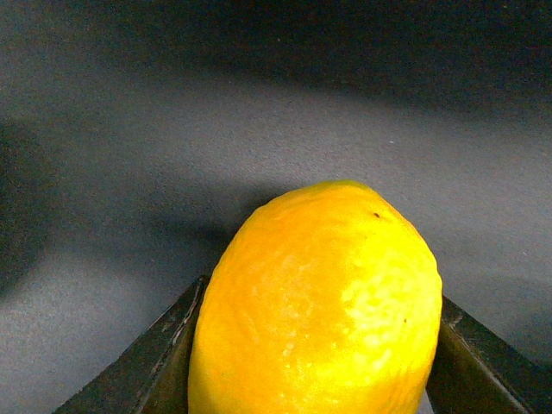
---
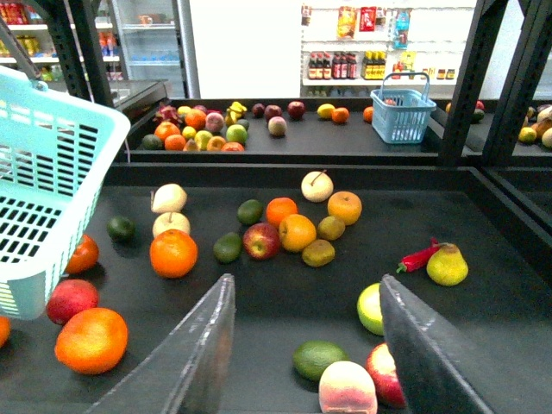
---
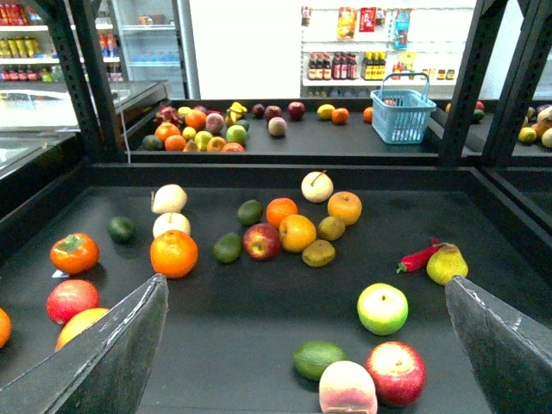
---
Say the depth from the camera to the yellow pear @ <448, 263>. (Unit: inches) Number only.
25.8
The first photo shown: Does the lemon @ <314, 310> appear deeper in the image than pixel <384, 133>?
no
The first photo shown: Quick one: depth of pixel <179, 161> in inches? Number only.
4.5
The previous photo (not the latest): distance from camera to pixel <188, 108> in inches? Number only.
66.2
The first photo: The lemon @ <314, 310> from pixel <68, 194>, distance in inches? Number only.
3.8
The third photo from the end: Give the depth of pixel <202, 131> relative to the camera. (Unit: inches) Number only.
4.5
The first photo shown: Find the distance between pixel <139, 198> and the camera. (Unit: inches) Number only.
4.5
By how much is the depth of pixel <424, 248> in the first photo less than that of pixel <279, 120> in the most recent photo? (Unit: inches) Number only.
54.6
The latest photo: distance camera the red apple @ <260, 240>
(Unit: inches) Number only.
28.6
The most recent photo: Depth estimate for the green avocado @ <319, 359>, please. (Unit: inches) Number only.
19.7
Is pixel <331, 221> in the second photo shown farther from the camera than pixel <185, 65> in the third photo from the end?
yes
